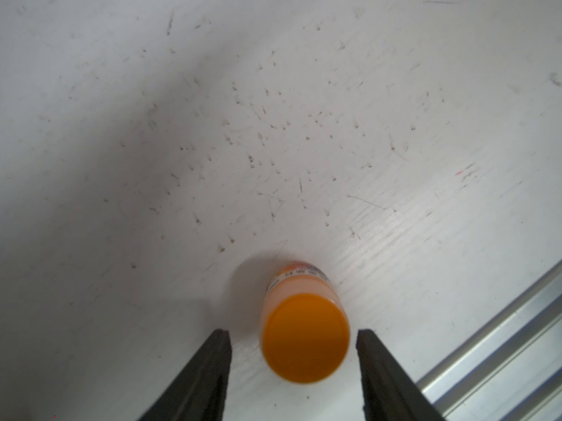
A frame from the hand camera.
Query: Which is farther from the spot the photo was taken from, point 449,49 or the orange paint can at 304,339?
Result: point 449,49
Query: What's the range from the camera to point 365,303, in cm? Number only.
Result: 11.8
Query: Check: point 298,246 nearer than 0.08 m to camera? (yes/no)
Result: no
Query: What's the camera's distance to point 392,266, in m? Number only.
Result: 0.117
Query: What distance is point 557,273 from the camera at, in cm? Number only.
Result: 11.5
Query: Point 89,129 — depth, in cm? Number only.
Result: 11.6
